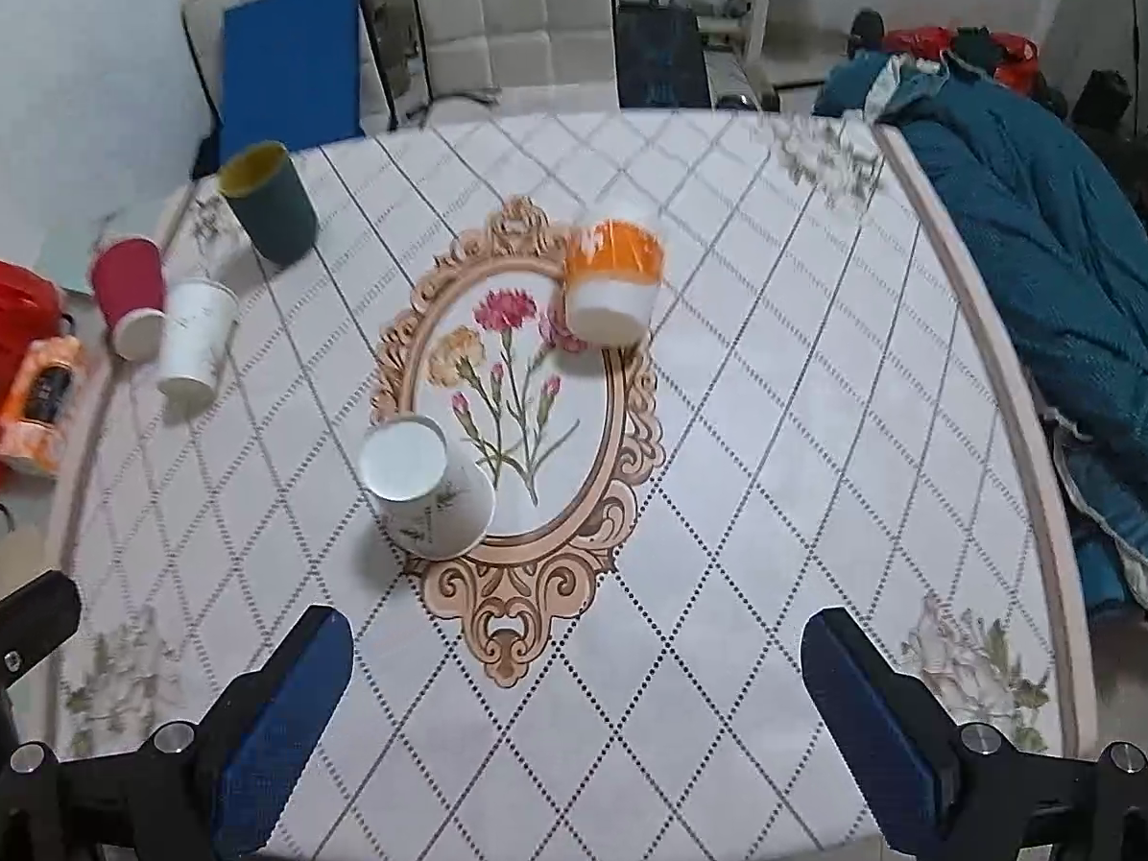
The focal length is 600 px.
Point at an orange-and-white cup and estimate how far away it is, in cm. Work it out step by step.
Location: (613, 279)
Edge pixels: (565, 268), (663, 274)
Apparent size = sqrt((663 - 565)^2 + (274 - 268)^2) = 98 px
True size: about 7.1 cm
Distance from the camera = focal length * true size / apparent size = 600 * 7.1 / 98 = 43.5 cm
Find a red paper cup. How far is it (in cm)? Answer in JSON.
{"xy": [129, 294], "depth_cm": 43.9}
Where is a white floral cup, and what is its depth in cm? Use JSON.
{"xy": [426, 486], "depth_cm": 31.8}
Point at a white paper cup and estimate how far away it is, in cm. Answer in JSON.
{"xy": [196, 337], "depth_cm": 41.9}
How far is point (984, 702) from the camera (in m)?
0.321
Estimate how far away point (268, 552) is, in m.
0.393
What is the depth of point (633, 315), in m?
0.409
